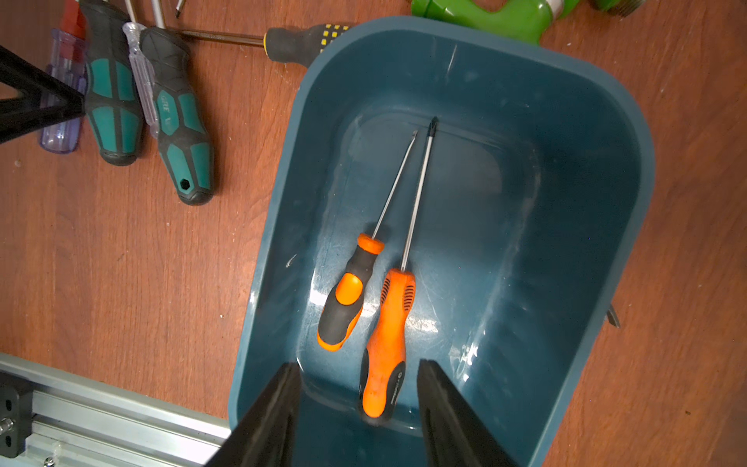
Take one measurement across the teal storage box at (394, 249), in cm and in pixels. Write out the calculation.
Physical size ~ 16.6 cm
Edge pixels: (267, 219), (610, 301)
Apparent size = sqrt((610 - 267)**2 + (301 - 219)**2) = 353 px
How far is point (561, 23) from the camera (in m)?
0.165
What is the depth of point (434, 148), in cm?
17.8
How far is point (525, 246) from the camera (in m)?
0.174
